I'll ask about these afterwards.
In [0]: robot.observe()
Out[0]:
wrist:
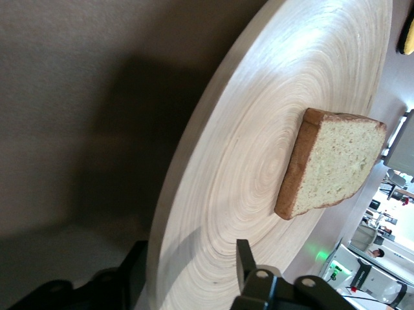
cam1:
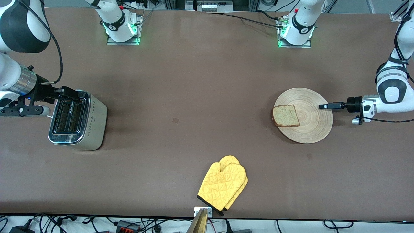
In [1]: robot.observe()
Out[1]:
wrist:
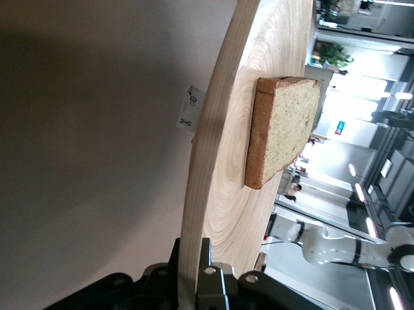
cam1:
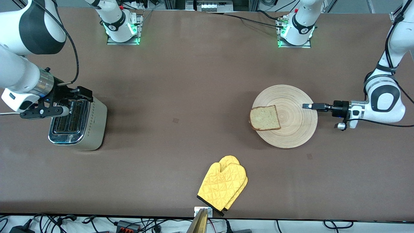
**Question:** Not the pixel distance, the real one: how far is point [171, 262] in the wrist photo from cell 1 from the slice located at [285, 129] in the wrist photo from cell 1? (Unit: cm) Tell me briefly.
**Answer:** Around 13.7 cm.

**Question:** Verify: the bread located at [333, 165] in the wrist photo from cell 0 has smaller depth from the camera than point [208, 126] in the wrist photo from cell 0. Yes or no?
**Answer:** No.

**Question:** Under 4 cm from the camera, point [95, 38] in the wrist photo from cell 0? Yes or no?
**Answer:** No.

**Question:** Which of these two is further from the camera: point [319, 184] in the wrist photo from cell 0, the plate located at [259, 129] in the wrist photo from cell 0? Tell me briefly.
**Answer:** Point [319, 184] in the wrist photo from cell 0 is further.

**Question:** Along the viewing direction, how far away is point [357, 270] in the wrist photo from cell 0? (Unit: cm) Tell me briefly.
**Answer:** Approximately 103.6 cm.

